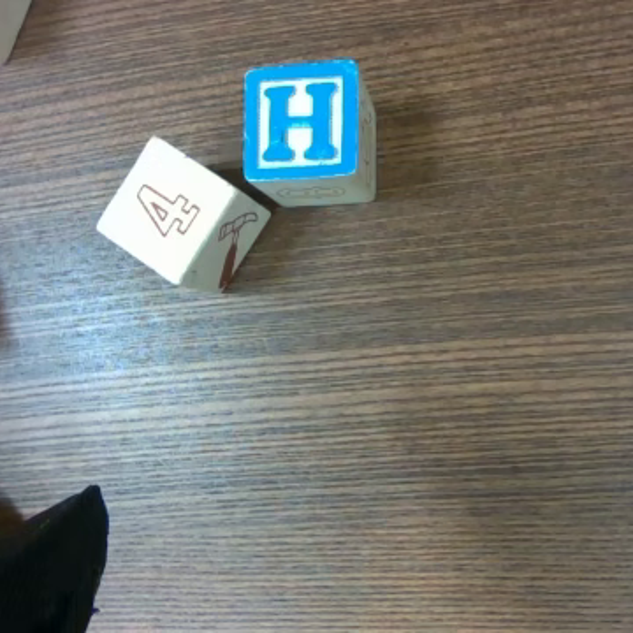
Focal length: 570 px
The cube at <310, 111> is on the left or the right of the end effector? Left.
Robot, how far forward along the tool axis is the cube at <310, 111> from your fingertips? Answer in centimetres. Roughly 8.3 cm.
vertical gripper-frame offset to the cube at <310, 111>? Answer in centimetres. Up by 5.8 cm.
